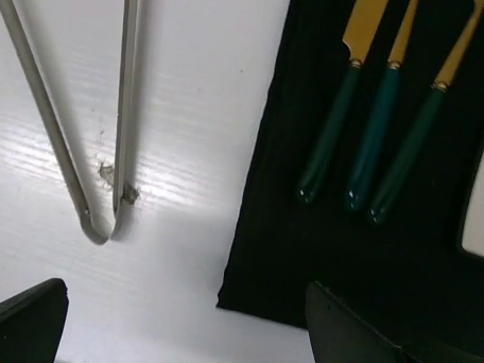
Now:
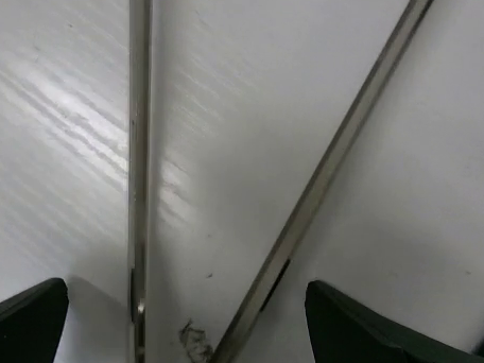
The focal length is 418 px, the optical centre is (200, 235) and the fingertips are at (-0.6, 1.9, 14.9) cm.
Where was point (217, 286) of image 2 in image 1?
[108, 136]
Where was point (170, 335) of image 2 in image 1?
[95, 176]
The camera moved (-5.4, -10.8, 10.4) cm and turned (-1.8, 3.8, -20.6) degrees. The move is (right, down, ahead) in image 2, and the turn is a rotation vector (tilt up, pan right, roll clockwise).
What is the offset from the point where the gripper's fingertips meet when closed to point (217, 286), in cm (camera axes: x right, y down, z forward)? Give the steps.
Match in image 1: (108, 136)
Lens distortion: small
With the camera's turn undone = (108, 136) rotated by (1.8, -3.8, 20.6) degrees = (122, 89)
Shift in y = 89 - 286 = -197 px
Pixels from centre = 89 - 235 = -146 px
Depth = (focal length * move down - pixels from centre * move ahead) / shift = (418 * (-10.8) - (-146) * 10.4) / (-197) = (-4514.4 - (-1518.4)) / (-197) = -2996 / (-197) = 15.2 cm
Right of the camera = (x - centre x) * depth / focal length = (217 - 200) * 15.2 / 418 = 0.6 cm
Down from the camera = (y - centre y) * depth / focal length = (286 - 235) * 15.2 / 418 = 1.9 cm
Offset = (right, down, depth) - fingertips = (0.6, 1.9, 15.2) - (-0.6, 1.9, 14.9) = (1.2, 0.0, 0.3) cm
Is that point where the fingertips would close? yes
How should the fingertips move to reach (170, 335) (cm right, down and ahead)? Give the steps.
Match in image 1: (95, 176)
Lens distortion: small
With the camera's turn undone = (95, 176) rotated by (1.8, -3.8, 20.6) degrees = (96, 123)
Shift in y = 123 - 335 = -212 px
Pixels from centre = 123 - 235 = -112 px
Depth = (focal length * move down - pixels from centre * move ahead) / shift = (418 * (-10.8) - (-112) * 10.4) / (-212) = (-4514.4 - (-1164.8)) / (-212) = -3349.6 / (-212) = 15.8 cm
Right of the camera = (x - centre x) * depth / focal length = (170 - 200) * 15.8 / 418 = -1.1 cm
Down from the camera = (y - centre y) * depth / focal length = (335 - 235) * 15.8 / 418 = 3.8 cm
Offset = (right, down, depth) - fingertips = (-1.1, 3.8, 15.8) - (-0.6, 1.9, 14.9) = (-0.5, 1.9, 0.9) cm
Is that point where the fingertips would close? no
